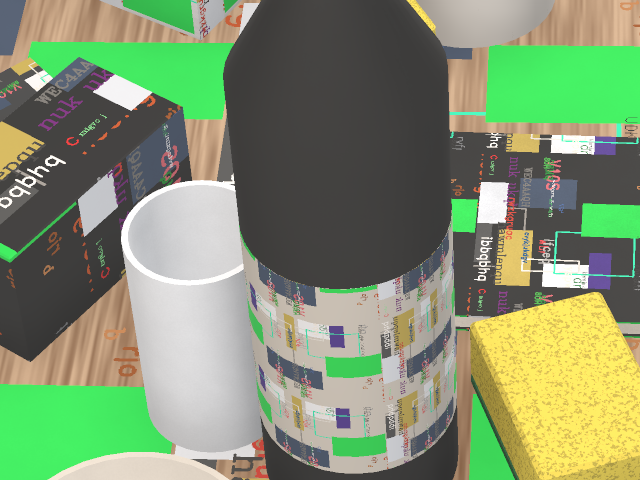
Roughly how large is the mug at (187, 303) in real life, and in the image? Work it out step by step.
Physical size ≈ 12.6 cm
Opposite edges: (174, 184), (204, 451)
Size in pixels = √((204 − 174)² + (451 − 184)²) = 269 px
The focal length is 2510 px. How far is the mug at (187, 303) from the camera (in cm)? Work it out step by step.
Depth = focal length × physical size / size in pixels = 2510 × 12.6 / 269 = 117.6 cm
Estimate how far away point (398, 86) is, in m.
0.950
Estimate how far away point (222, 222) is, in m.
1.130
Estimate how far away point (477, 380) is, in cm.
115.5
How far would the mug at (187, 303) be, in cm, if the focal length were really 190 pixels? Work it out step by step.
Depth = focal length × physical size / size in pixels = 190 × 12.6 / 269 = 8.9 cm
